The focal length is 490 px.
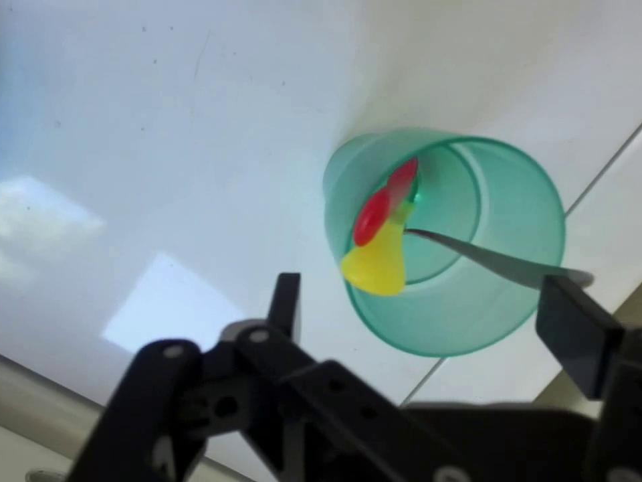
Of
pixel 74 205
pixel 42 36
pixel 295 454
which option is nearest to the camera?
pixel 295 454

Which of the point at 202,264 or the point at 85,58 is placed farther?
the point at 202,264

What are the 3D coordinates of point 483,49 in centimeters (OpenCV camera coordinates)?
(9.9, -11.7, 29.9)

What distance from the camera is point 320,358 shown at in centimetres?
34.9

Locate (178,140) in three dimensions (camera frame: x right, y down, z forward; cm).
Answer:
(-8.4, -5.9, 29.3)

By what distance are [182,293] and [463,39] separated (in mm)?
237

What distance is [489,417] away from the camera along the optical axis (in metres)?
0.093

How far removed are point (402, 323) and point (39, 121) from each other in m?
0.233

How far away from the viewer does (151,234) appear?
309mm

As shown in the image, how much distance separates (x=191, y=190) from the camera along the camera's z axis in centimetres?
30.3

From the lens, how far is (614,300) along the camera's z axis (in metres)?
0.363

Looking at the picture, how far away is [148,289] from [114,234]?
0.042 metres

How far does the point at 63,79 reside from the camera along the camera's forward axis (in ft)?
0.907

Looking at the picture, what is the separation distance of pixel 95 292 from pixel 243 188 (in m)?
0.118

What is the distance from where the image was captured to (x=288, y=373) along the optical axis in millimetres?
98

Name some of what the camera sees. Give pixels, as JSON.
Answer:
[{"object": "cup", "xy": [497, 193]}]

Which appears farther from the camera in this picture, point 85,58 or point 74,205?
point 74,205

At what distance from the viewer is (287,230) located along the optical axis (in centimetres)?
31.7
